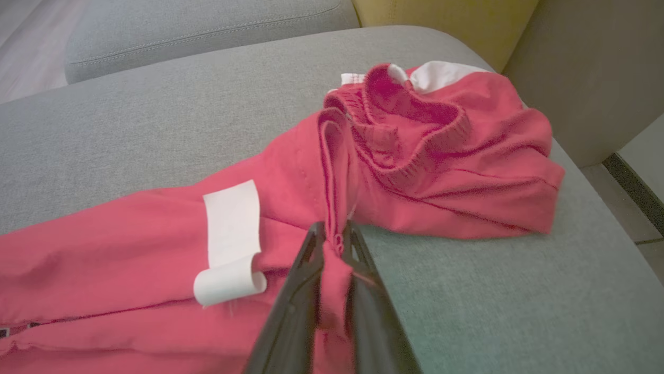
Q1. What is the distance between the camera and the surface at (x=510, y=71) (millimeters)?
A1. 581

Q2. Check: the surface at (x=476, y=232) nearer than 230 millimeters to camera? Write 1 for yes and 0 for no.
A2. 1

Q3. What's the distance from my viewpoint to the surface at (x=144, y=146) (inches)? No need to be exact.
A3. 9

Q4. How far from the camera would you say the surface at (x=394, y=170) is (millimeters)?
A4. 173

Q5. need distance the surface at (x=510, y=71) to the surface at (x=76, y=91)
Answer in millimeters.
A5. 762

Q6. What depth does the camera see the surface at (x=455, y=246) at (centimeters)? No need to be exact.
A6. 18

